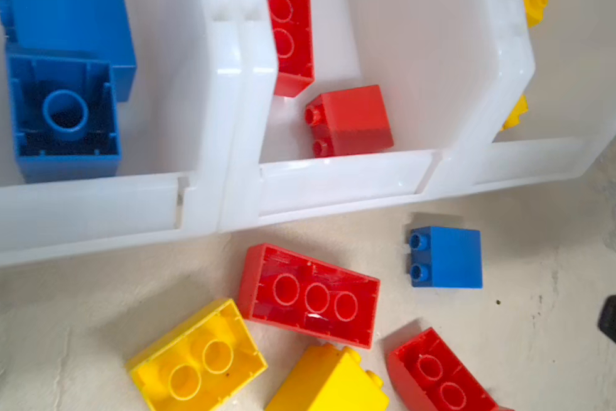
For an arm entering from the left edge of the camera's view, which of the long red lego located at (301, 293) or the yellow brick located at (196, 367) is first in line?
the yellow brick

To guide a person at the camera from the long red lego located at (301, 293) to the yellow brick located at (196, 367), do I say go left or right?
left

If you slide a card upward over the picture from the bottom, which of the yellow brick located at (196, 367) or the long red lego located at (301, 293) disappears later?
the long red lego

